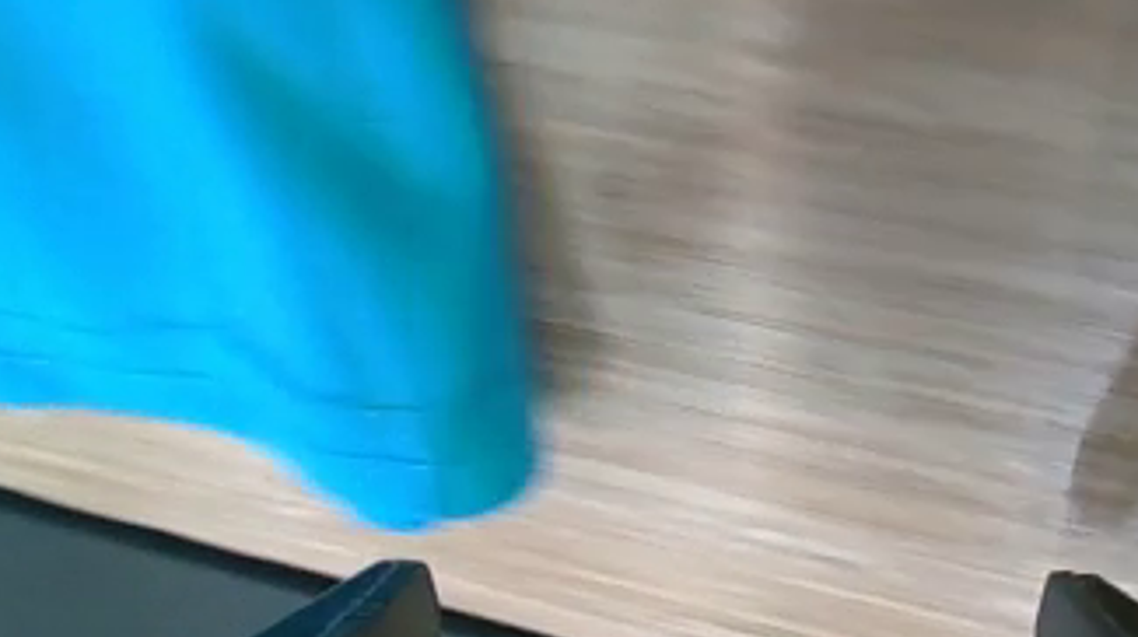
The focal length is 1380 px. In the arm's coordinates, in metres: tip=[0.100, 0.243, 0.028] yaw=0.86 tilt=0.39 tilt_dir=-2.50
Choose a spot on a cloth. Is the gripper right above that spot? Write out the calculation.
Cloth: pixel (61, 89)
Where the gripper would land: (794, 468)
Error right in the picture ≈ -0.081 m
Error up in the picture ≈ 0.039 m
Picture right, in the arm's axes = (cos(yaw), sin(yaw)) = (cos(0.86), sin(0.86)) = (0.652, 0.758)
Picture up, in the arm's axes = (-sin(yaw), cos(yaw)) = (-0.758, 0.652)
Move = error right × picture right + error up × picture up = -0.081 × (0.652, 0.758) + 0.039 × (-0.758, 0.652) = (-0.082, -0.036) m
Target = tip + move = (0.100, 0.243) + (-0.082, -0.036) = (0.018, 0.207) m
Length of the move = √((-0.082)² + (-0.036)²) = 0.090 m
Lined up (within 0.02 m)? 0.090 ≥ 0.02, so no
